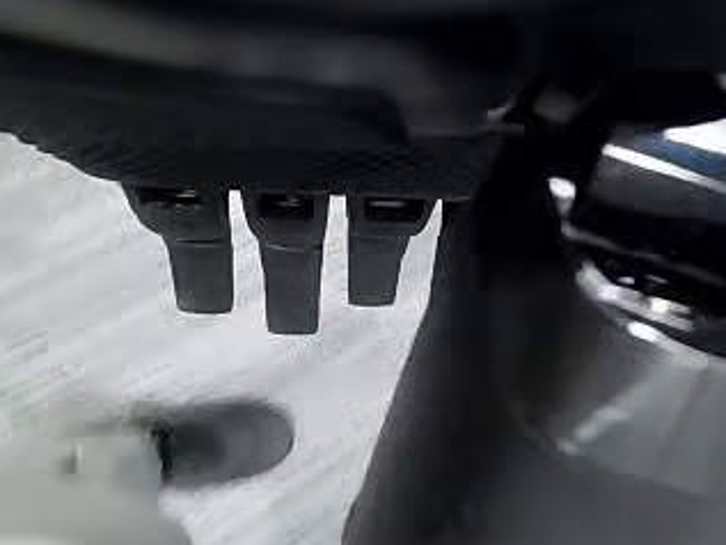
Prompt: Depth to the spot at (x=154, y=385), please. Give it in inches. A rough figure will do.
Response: 23 in or so.

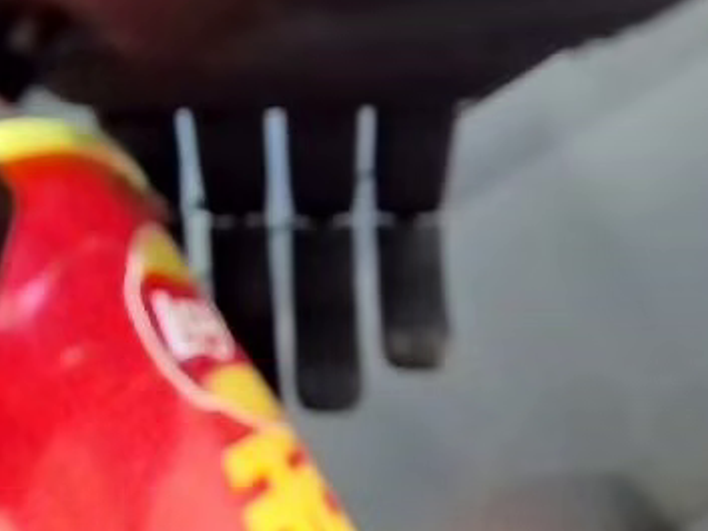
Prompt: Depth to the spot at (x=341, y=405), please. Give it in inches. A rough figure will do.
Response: 5 in or so.

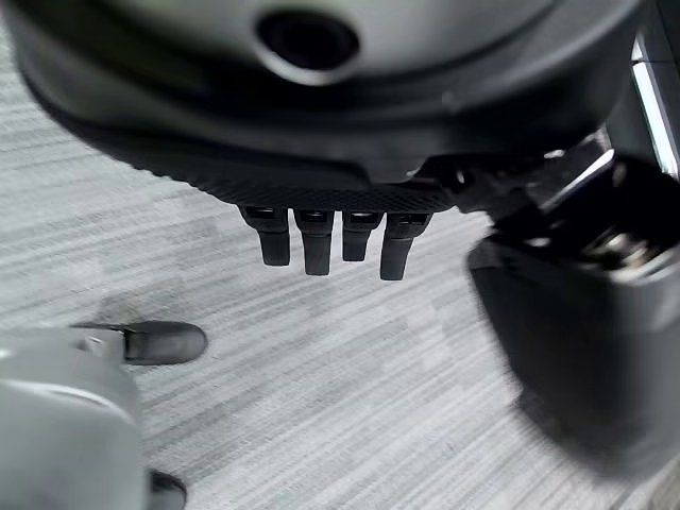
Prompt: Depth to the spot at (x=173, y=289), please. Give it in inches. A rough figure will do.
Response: 21 in or so.

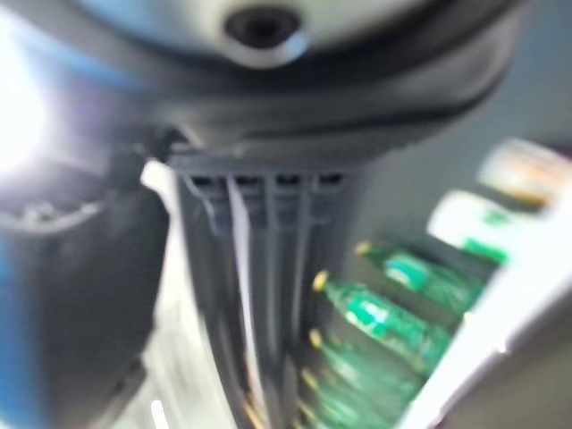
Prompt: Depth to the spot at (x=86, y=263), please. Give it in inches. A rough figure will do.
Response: 3 in or so.

